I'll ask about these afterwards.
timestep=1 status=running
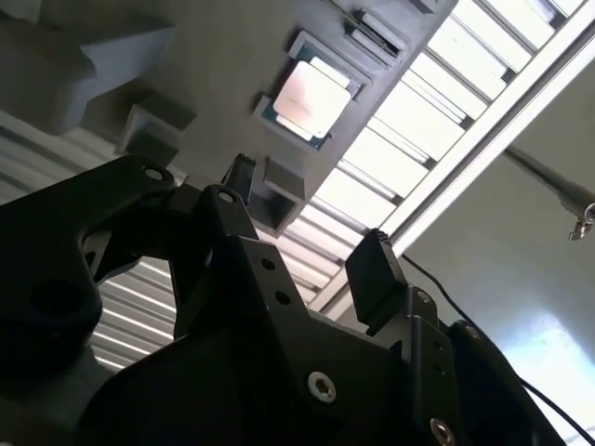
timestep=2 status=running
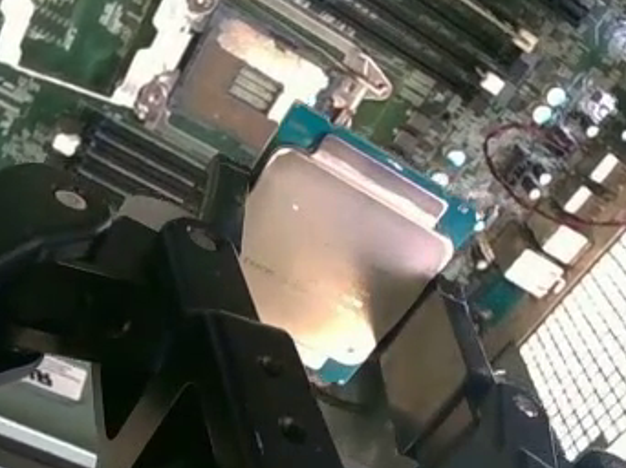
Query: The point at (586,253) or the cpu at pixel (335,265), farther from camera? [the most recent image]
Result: The point at (586,253)
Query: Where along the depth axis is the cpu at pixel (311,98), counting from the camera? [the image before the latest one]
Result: 0.244 m
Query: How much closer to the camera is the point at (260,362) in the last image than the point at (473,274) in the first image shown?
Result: 1.345 m
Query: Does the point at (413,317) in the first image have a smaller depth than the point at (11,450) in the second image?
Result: Yes
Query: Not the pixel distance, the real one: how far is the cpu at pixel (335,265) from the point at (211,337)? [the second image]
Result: 0.058 m
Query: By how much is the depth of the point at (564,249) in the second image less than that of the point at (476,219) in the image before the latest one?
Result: 0.970 m
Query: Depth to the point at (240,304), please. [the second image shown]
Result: 0.098 m
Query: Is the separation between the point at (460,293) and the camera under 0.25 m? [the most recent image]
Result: Yes
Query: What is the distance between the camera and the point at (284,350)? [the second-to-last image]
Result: 0.065 m
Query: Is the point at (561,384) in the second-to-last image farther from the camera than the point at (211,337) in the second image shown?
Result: Yes
